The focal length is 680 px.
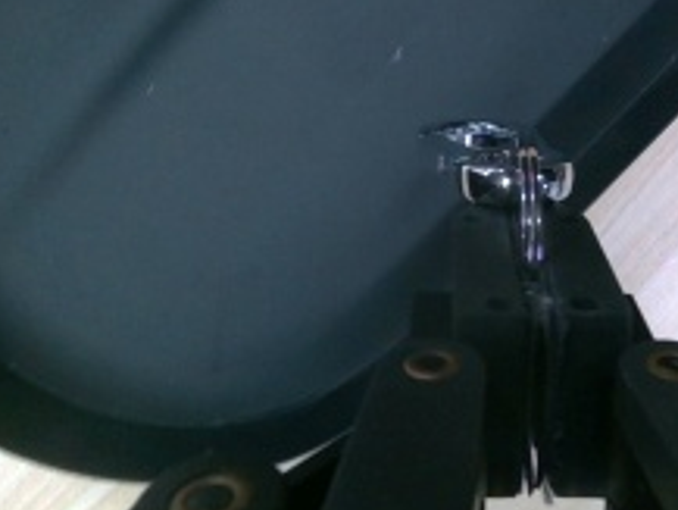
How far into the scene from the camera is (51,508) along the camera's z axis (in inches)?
8.16

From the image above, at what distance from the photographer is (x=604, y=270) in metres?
0.087

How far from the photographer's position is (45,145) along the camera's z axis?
0.187 metres

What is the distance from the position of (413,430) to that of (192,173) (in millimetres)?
137

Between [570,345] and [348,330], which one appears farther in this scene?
[348,330]

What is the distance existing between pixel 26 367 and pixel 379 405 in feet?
0.520

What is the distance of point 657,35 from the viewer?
0.580ft

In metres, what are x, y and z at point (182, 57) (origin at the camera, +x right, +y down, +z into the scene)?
(-0.040, -0.051, 0.182)

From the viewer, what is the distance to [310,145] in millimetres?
186

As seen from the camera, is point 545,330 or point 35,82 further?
point 35,82

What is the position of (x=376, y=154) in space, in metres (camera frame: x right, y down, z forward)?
(0.011, -0.027, 0.186)

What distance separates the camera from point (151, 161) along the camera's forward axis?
0.187 m

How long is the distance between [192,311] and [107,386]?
3.1 cm

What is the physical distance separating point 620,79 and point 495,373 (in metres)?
0.132

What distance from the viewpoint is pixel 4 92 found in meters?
0.185

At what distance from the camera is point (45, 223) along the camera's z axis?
192 millimetres
